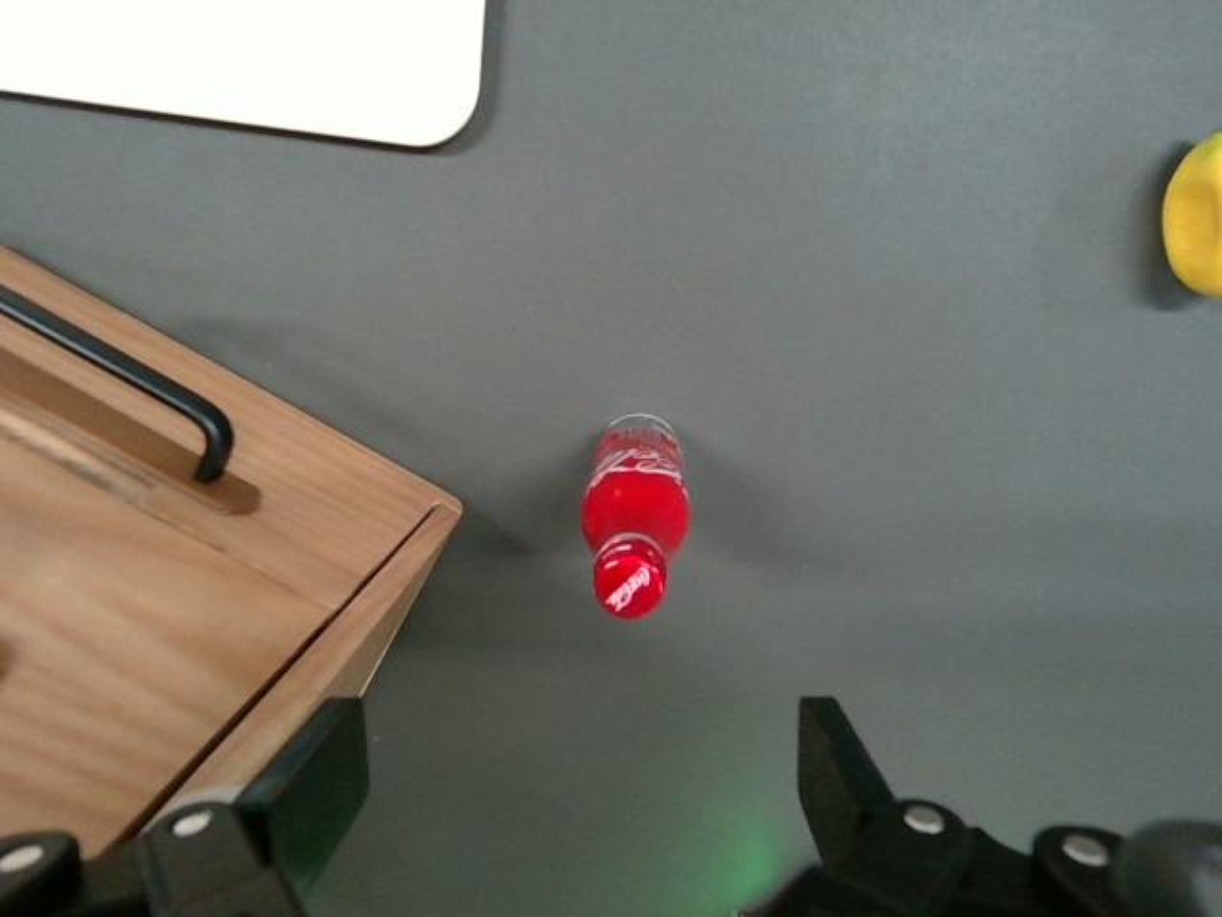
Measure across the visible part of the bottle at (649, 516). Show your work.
Physical size ≈ 4.9 cm
Edge pixels: (581, 516), (688, 516)
Apparent size = 688 − 581 = 107 px
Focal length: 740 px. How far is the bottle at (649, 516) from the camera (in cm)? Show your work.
Distance from the camera = focal length × physical size / apparent size = 740 × 4.9 / 107 = 33.9 cm
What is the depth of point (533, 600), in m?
0.486
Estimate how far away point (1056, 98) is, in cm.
39.2
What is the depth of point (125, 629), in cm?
23.7
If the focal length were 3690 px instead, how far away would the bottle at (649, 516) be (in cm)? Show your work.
Distance from the camera = focal length × physical size / apparent size = 3690 × 4.9 / 107 = 169.0 cm
